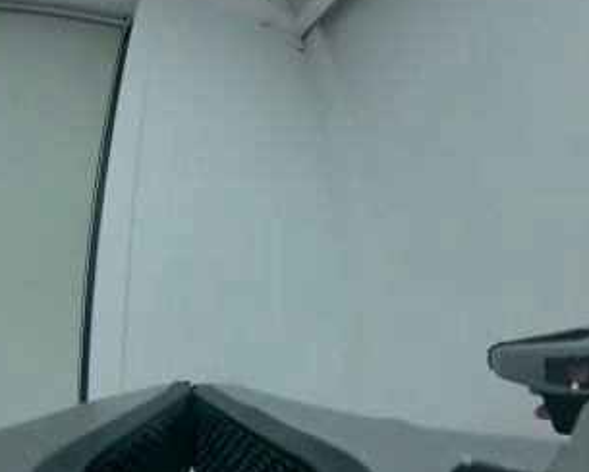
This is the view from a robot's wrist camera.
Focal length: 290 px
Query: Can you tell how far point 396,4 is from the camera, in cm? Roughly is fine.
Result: About 122 cm from the camera.
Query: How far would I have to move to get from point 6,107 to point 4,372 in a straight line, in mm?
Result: Best guess: 1130 mm.
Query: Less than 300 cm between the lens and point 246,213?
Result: Yes
